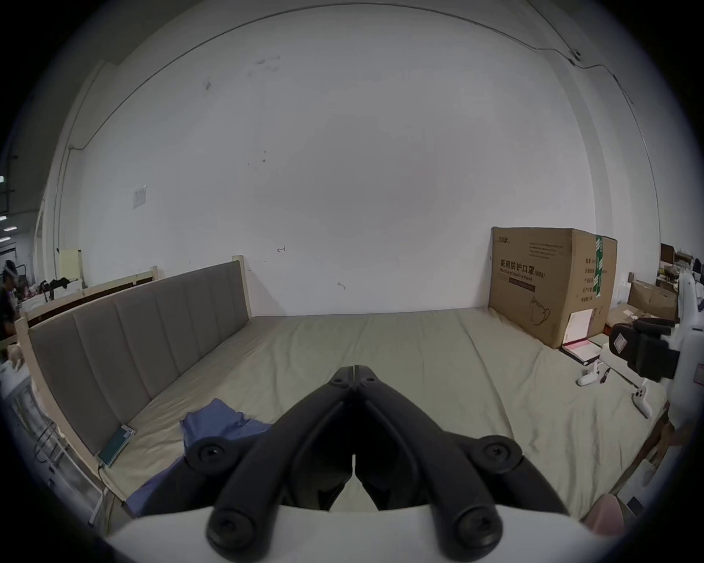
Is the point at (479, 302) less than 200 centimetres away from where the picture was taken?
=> Yes.
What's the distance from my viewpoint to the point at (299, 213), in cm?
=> 107.5 centimetres.
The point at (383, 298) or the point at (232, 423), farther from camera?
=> The point at (383, 298).
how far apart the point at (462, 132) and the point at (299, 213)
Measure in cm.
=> 109.8 centimetres.
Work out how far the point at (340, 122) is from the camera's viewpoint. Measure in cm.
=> 95.5 centimetres.
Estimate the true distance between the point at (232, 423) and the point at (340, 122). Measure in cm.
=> 139.5 centimetres.
